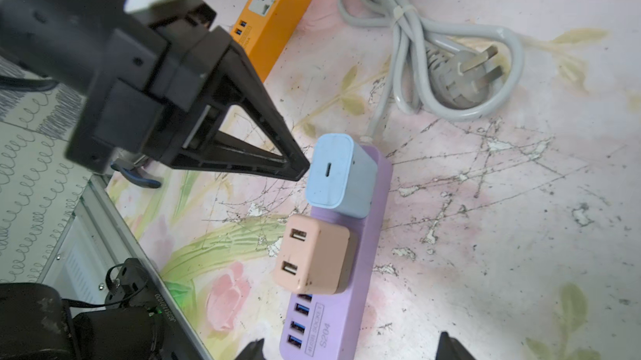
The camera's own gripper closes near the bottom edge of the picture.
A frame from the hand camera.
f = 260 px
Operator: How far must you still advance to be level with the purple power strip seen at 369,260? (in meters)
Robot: 0.099
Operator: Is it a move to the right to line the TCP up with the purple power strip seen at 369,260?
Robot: yep
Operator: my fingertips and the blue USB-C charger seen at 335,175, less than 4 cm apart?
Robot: nope
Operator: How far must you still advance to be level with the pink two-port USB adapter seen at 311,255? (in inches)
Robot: 2.2
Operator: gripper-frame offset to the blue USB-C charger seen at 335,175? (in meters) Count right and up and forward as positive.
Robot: (-0.009, 0.035, 0.080)
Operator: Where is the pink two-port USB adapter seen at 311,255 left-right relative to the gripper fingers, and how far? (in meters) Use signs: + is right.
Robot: -0.022
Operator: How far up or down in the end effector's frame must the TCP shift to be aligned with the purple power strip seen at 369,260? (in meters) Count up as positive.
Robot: -0.036
